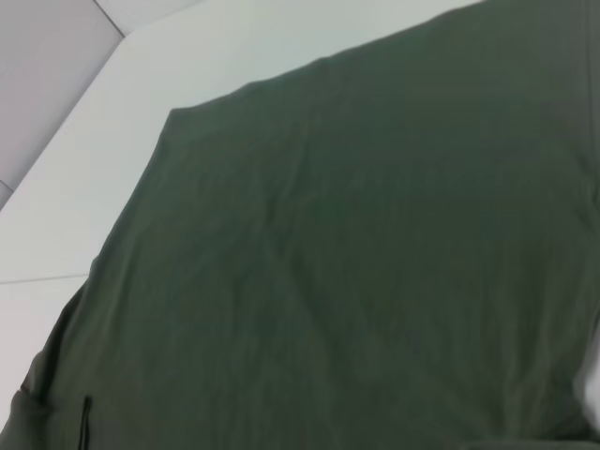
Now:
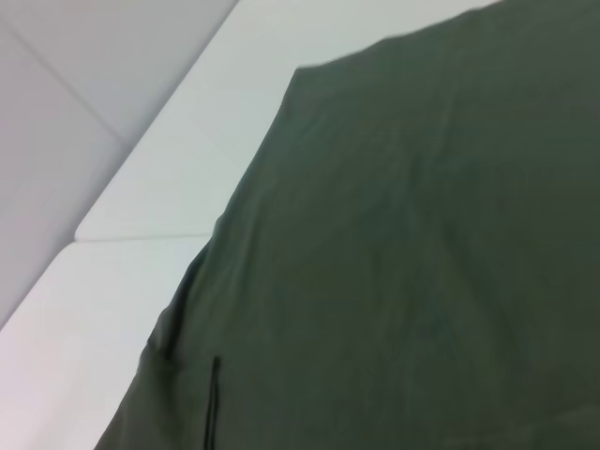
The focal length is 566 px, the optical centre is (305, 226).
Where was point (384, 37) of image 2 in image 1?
[249, 82]
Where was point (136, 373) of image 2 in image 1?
[8, 419]
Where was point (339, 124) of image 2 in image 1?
[209, 163]
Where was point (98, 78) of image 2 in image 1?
out of view
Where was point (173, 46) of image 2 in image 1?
[53, 86]
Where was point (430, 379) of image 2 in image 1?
[274, 396]
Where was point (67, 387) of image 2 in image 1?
out of view
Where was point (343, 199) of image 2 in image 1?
[210, 235]
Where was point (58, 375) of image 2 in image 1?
out of view
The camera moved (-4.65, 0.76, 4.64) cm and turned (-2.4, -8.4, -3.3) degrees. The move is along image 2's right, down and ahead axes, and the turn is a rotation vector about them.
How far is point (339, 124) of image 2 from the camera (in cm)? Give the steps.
Same point in image 1: (209, 163)
Lens distortion: small
Corrected for the turn = (209, 163) rotated by (2.4, 8.4, 3.3) degrees = (297, 137)
Shift in x = 297 - 339 = -42 px
Pixels from centre = 297 - 305 = -8 px
Depth = (focal length · move right - pixels from centre · move ahead) / shift = (566 · (-4.65) - (-8) · 4.64) / (-42) = (-2631.9 - (-37.12)) / (-42) = -2594.78 / (-42) = 61.8 cm
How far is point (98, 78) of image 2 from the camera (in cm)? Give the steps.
Same point in image 1: out of view, so can't triangulate
Depth ≈ 91.2 cm
